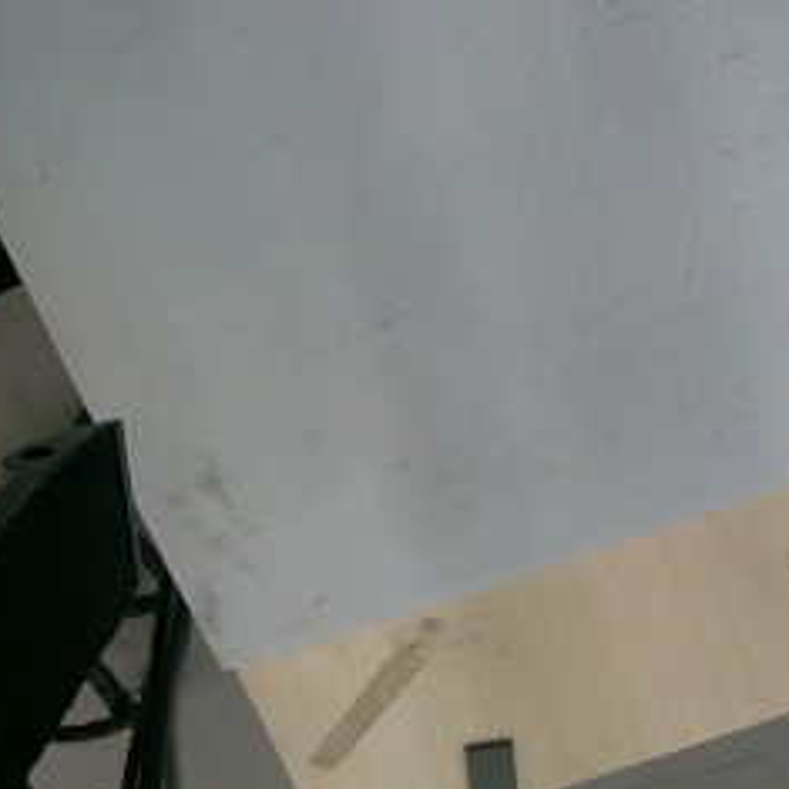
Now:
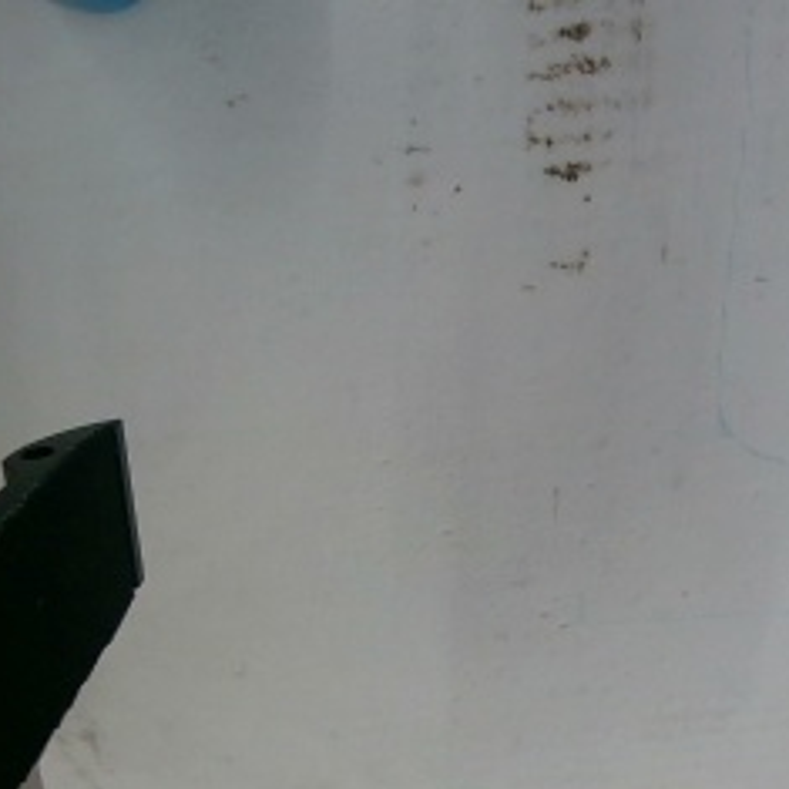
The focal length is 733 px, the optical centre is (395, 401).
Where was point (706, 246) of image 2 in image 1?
out of view
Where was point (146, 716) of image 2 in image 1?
[277, 430]
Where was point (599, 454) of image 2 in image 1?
out of view
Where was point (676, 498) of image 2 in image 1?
out of view
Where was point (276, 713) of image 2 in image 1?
[450, 371]
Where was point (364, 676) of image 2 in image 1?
[554, 275]
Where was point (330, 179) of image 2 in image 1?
out of view
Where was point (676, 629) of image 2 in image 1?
out of view
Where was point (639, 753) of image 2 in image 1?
out of view
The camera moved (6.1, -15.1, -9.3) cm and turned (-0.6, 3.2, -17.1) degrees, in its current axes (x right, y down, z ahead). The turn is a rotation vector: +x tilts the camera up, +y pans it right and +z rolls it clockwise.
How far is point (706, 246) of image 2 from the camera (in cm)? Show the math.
In image 1: out of view, so can't triangulate
Estimated depth ≈ 27.1 cm
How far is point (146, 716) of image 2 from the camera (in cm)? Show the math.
In image 1: (277, 430)
Lens distortion: small
Corrected for the turn = (277, 430) rotated by (0.6, -3.2, 17.1) degrees = (233, 380)
Disparity in y = 380 - 716 = -336 px
Pixels from centre = 380 - 401 = -21 px
Depth = (focal length * move down - pixels from centre * move ahead) / disparity = (733 * (-15.1) - (-21) * (-9.3)) / (-336) = (-11068.3 - 195.3) / (-336) = -11263.6 / (-336) = 33.5 cm
